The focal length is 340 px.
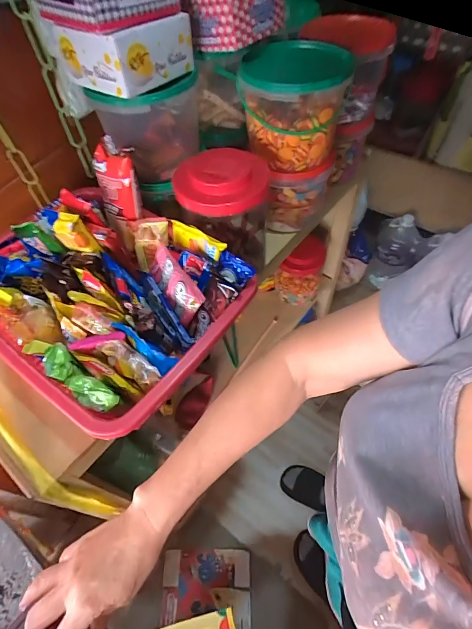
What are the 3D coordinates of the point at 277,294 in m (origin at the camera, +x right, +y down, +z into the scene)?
(0.128, -0.061, 1.056)

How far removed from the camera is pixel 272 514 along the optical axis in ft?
3.866

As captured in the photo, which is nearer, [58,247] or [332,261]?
[58,247]

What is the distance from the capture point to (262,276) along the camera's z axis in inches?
24.57

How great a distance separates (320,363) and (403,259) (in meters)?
1.343

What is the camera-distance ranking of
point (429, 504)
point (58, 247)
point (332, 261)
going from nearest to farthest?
point (429, 504) < point (58, 247) < point (332, 261)

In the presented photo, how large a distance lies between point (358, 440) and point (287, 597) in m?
1.082

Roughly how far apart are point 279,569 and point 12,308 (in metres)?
1.106

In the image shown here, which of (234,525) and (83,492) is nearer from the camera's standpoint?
(83,492)

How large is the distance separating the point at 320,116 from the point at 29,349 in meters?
0.511

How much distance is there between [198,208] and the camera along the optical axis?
1.556 feet

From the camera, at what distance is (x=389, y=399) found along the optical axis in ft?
0.902

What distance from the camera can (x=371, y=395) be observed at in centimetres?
29.6

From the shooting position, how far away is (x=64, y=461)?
448 mm

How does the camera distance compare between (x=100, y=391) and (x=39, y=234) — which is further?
(x=39, y=234)

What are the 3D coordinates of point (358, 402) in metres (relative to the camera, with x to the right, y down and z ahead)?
(0.110, 0.079, 0.308)

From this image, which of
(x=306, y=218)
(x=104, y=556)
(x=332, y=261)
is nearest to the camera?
(x=104, y=556)

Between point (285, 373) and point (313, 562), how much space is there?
102.8 cm

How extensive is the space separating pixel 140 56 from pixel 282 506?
1282mm

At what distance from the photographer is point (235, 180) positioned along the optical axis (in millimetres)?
469

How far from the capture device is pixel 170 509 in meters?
0.329

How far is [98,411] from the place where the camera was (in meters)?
0.380

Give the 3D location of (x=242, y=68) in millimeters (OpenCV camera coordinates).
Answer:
(11, -394, 549)
